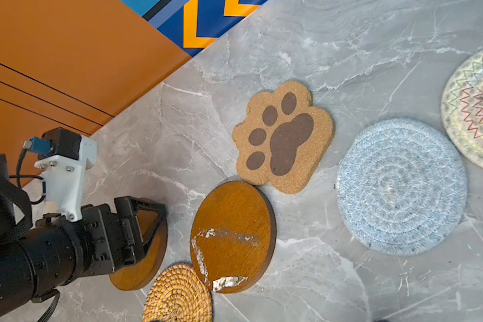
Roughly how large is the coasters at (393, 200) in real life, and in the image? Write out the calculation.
Actual span: about 10.7 cm
Edges: (364, 245), (440, 131)
Span in the image = sqrt((440 - 364)^2 + (245 - 131)^2) = 137 px
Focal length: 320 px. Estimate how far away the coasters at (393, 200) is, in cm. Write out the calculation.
Distance from the camera = focal length * actual span / span in the image = 320 * 10.7 / 137 = 25.0 cm
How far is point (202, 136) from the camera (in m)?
0.429
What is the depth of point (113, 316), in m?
0.416
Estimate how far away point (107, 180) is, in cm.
52.1
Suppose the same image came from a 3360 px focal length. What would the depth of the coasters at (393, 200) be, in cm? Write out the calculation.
Distance from the camera = focal length * actual span / span in the image = 3360 * 10.7 / 137 = 262.4 cm
